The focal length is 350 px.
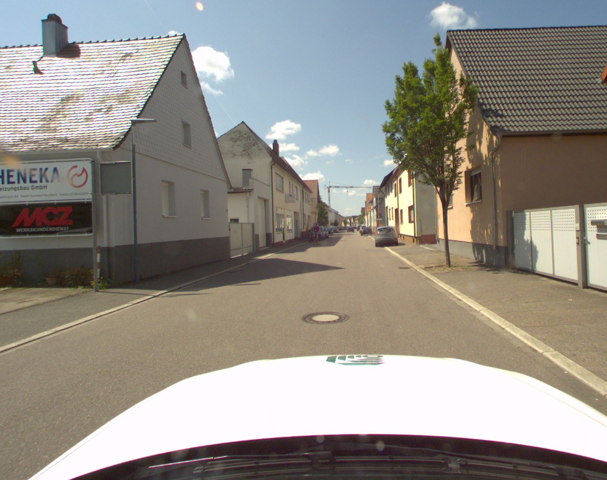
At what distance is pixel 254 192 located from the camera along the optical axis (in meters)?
23.4

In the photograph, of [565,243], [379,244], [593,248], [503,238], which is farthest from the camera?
[379,244]

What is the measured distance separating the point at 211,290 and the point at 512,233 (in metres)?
8.83

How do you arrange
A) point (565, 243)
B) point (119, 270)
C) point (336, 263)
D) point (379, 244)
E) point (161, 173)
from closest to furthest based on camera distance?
point (565, 243) → point (119, 270) → point (161, 173) → point (336, 263) → point (379, 244)

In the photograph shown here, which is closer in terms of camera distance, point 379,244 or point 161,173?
point 161,173

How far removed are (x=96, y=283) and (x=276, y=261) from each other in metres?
7.76

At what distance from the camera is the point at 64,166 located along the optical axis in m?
10.7

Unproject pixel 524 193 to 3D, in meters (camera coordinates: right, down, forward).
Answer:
(6.87, -1.39, 9.87)

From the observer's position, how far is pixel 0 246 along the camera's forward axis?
11461 millimetres

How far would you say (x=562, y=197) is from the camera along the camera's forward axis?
9713 millimetres

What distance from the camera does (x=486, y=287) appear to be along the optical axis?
7613mm

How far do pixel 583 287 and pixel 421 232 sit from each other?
55.1 ft

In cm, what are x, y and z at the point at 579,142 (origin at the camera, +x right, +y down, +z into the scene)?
(859, -298, 960)

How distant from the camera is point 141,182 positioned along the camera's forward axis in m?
11.9

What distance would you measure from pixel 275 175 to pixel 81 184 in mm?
20026

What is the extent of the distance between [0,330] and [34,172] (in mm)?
6197

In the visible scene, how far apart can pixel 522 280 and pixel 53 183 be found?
42.4 ft

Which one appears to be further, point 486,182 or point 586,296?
point 486,182

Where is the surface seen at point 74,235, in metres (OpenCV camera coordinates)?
(-6.33, -0.16, 10.81)

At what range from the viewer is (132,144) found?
1108 centimetres

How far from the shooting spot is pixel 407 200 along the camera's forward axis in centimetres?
2690

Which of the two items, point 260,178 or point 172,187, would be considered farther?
point 260,178

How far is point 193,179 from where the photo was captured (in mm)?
15332
